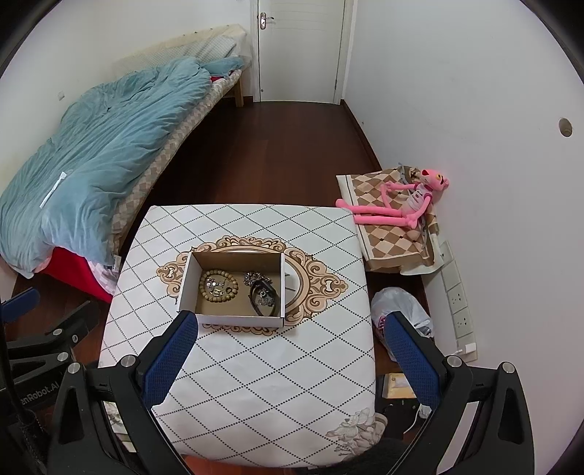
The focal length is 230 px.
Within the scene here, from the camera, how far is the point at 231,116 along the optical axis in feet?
6.10

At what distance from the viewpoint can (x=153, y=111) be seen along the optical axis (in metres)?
0.70

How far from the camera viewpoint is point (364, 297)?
433mm

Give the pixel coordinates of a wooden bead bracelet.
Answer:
(204, 295)

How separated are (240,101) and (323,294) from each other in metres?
2.27

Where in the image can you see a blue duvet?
[91, 146]

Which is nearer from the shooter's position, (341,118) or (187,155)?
(187,155)

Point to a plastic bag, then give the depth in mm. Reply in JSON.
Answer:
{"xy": [402, 303], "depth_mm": 746}

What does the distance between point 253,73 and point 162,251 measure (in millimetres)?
2200

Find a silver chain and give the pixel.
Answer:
(252, 276)

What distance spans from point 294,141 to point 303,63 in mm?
1031

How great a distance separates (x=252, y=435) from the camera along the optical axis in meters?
0.28

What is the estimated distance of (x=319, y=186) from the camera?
4.288 ft

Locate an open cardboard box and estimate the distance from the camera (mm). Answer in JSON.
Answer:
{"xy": [188, 280], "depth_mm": 380}

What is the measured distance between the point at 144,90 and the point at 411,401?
244.6 centimetres

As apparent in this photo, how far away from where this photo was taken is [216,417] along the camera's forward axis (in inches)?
11.67

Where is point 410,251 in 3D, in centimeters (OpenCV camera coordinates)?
(44.9, 1.1, 75.8)

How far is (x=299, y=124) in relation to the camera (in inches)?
69.11

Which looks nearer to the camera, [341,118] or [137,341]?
[137,341]

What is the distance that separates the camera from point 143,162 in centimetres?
61.9

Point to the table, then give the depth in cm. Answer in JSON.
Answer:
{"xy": [256, 384], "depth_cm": 33.8}

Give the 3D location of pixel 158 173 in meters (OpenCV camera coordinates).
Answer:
(-0.505, -0.285, 0.720)

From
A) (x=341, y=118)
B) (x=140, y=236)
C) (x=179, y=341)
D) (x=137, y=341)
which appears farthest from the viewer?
(x=341, y=118)
